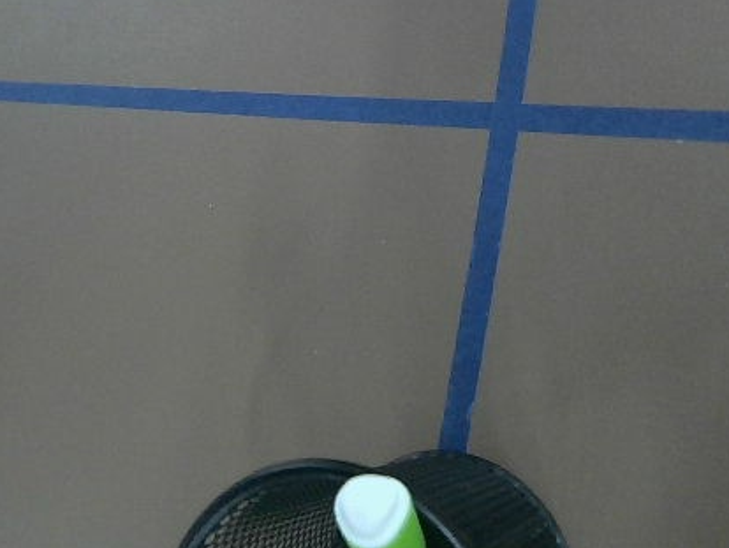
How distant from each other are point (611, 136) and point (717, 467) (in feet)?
0.350

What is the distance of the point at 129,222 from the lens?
0.345 meters

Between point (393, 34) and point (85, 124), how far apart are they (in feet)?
0.496

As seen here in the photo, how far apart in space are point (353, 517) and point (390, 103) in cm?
17.4

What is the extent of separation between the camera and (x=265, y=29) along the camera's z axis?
330 millimetres

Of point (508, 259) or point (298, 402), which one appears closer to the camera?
point (508, 259)

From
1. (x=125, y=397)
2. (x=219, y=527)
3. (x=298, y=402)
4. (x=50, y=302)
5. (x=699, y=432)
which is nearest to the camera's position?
(x=219, y=527)

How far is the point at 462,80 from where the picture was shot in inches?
11.55

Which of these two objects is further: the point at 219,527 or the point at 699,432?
the point at 699,432

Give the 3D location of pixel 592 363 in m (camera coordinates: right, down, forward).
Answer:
(0.072, 0.028, 0.264)

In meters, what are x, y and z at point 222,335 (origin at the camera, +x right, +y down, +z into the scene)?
(-0.055, 0.024, 0.318)

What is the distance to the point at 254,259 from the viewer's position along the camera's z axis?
31.8 centimetres

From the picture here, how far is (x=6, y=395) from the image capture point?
14.10 inches

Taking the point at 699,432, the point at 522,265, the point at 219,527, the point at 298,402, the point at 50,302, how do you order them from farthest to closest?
the point at 50,302 → the point at 298,402 → the point at 522,265 → the point at 699,432 → the point at 219,527

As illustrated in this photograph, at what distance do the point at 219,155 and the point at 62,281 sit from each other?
0.093 metres

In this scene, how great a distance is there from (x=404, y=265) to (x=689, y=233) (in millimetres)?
95

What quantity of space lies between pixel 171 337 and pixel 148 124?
0.310 ft

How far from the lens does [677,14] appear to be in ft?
0.875

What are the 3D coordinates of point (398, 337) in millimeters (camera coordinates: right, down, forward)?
(12, 22, 290)

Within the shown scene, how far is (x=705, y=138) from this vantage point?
0.849 feet

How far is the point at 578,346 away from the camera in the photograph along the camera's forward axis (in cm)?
26.6

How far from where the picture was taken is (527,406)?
27.0cm
